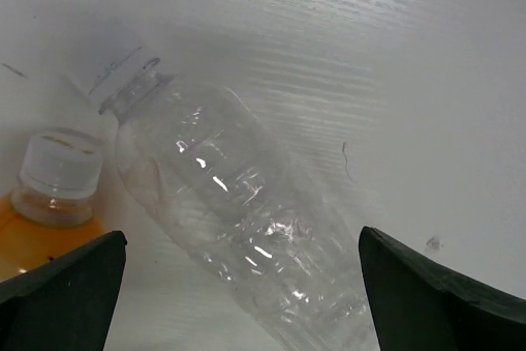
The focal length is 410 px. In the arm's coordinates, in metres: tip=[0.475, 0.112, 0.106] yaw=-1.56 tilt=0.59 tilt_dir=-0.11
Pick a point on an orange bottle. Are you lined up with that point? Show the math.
Orange bottle: at (43, 220)
Where the gripper would land: (235, 180)
Gap right in the image ≈ -0.083 m
Gap up in the image ≈ -0.001 m
Image right, in the arm's axes = (cos(yaw), sin(yaw)) = (cos(-1.56), sin(-1.56)) = (0.011, -1.000)
Image up, in the arm's axes = (-sin(yaw), cos(yaw)) = (1.000, 0.011)
Move = gap right × image right + gap up × image up = -0.083 × (0.011, -1.000) + (-0.001) × (1.000, 0.011) = (-0.002, 0.083) m
Goal = tip + move = (0.475, 0.112) + (-0.002, 0.083) = (0.473, 0.195) m
Distance to move = √((-0.002)² + 0.083²) = 0.083 m
Lined up (within 0.02 m)? 0.083 ≥ 0.02, so no
